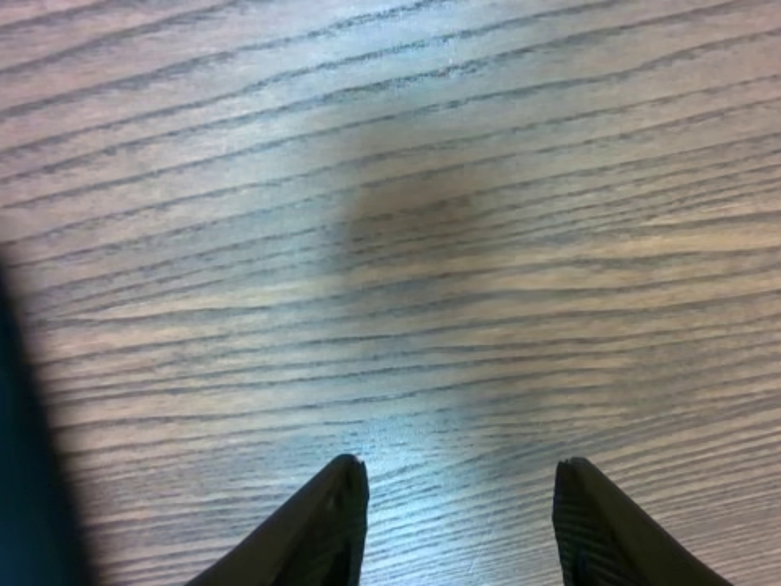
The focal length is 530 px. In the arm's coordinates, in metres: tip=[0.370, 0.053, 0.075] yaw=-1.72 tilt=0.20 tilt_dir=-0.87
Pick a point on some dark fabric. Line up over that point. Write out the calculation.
Dark fabric: at (13, 546)
Where the gripper would land: (426, 328)
Error right in the image ≈ -0.142 m
Error up in the image ≈ -0.076 m
Image right, in the arm's axes = (cos(yaw), sin(yaw)) = (cos(-1.72), sin(-1.72)) = (-0.149, -0.989)
Image up, in the arm's axes = (-sin(yaw), cos(yaw)) = (0.989, -0.149)
Move = error right × image right + error up × image up = -0.142 × (-0.149, -0.989) + (-0.076) × (0.989, -0.149) = (-0.054, 0.152) m
Goal = tip + move = (0.370, 0.053) + (-0.054, 0.152) = (0.316, 0.205) m
Distance to move = √((-0.054)² + 0.152²) = 0.161 m
Lined up before moving (within 0.02 m)? 0.161 ≥ 0.02, so no
